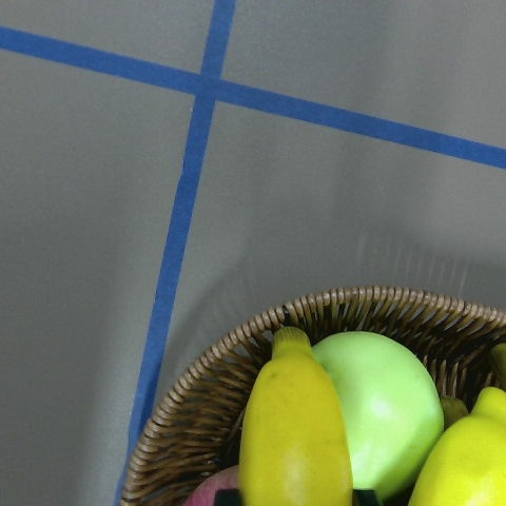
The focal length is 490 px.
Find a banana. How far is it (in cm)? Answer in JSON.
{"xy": [293, 455], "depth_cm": 14.3}
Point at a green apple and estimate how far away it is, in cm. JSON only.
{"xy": [390, 401], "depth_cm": 17.6}
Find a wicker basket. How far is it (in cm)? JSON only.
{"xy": [188, 442], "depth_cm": 21.8}
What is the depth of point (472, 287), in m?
0.258
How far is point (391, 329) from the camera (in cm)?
22.0
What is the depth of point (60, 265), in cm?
23.7
